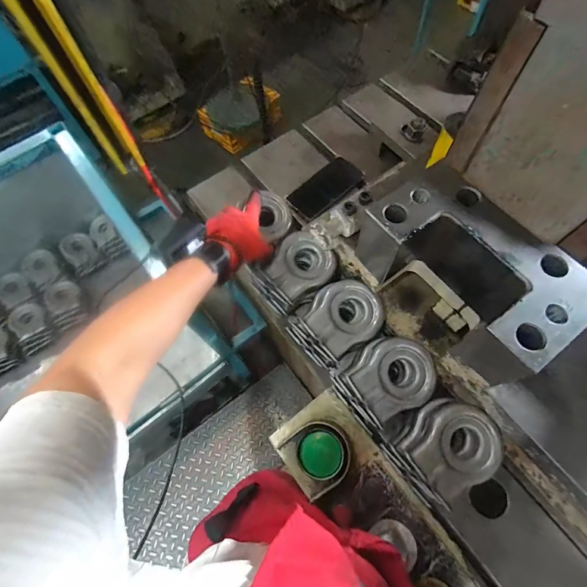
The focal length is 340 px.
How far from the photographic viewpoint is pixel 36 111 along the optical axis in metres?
1.95

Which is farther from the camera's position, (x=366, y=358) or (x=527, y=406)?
(x=366, y=358)

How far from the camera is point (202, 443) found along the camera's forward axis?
1.20m

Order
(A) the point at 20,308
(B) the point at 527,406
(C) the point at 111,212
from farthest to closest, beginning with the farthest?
(A) the point at 20,308, (C) the point at 111,212, (B) the point at 527,406

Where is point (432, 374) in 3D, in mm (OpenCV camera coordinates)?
(196, 115, 480)

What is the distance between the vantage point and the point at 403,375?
50.2 centimetres

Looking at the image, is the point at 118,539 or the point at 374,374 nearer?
the point at 118,539

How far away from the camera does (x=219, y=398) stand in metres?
1.41

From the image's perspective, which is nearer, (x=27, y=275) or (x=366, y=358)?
(x=366, y=358)

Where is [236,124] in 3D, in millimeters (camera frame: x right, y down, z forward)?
(-344, -1011, 2034)

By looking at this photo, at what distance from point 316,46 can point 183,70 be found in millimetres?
1030

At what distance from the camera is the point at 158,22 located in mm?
1763

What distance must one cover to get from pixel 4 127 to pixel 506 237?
2.58m

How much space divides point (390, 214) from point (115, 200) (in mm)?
626

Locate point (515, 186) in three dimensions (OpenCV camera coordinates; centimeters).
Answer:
(14.9, -7.2, 22.8)

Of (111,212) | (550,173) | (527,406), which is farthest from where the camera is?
(111,212)

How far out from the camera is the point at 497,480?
479mm

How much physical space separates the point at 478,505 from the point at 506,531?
0.04 meters

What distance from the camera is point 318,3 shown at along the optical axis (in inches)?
86.76

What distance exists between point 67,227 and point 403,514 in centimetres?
119.6

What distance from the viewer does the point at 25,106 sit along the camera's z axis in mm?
1872

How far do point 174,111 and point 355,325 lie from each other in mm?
2163

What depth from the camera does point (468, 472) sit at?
42.0 centimetres
